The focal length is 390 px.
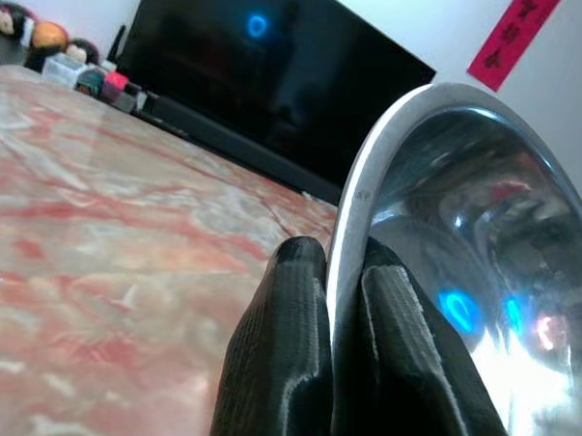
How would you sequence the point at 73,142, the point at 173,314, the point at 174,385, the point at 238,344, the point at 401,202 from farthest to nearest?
the point at 73,142 > the point at 173,314 > the point at 174,385 > the point at 401,202 > the point at 238,344

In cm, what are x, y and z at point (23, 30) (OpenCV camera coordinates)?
(-89.1, -62.6, 133.4)

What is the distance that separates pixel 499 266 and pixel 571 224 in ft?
0.107

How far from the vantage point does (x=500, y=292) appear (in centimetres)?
16.5

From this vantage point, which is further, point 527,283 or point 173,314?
point 173,314

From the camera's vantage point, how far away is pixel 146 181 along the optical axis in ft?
1.797

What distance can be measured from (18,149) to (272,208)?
387 mm

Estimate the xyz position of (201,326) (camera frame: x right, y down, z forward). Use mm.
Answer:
(-78, 95, 342)

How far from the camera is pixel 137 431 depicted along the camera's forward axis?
0.768 feet

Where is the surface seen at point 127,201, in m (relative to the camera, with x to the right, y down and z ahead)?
(-0.194, -0.020, 0.472)

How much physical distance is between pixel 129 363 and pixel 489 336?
9.07 inches

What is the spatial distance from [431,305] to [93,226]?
0.393 m

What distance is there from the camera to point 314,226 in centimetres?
75.3

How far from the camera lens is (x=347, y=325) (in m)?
0.071

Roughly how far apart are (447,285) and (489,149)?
55 mm

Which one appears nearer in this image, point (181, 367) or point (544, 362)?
point (544, 362)

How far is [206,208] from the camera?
56.8 cm

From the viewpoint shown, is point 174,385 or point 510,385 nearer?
point 510,385

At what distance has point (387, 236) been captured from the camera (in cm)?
13.8

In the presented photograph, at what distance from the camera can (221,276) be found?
16.97 inches

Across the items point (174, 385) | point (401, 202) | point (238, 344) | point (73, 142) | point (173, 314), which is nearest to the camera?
point (238, 344)

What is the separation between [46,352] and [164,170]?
0.403 m

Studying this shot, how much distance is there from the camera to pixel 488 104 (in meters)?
0.128
